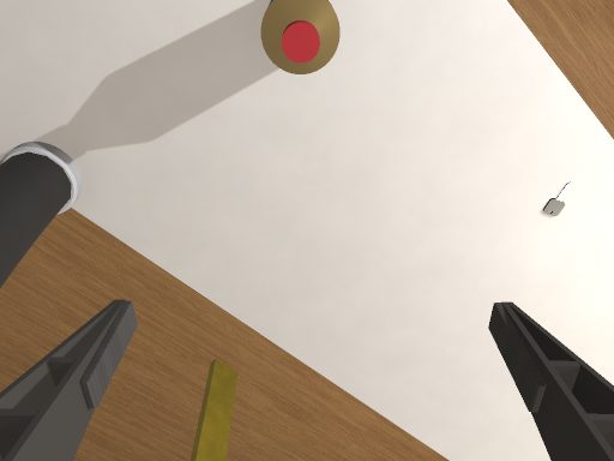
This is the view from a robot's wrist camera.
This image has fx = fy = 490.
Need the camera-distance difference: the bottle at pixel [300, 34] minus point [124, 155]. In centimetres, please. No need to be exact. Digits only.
-21
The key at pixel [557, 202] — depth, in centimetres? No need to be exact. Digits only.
62
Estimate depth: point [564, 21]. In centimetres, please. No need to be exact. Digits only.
126
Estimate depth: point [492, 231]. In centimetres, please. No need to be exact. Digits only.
64
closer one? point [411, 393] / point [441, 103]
point [441, 103]
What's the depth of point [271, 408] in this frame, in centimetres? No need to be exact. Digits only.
200
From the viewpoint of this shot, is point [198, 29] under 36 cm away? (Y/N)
N
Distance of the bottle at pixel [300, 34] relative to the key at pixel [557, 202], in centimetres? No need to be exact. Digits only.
42
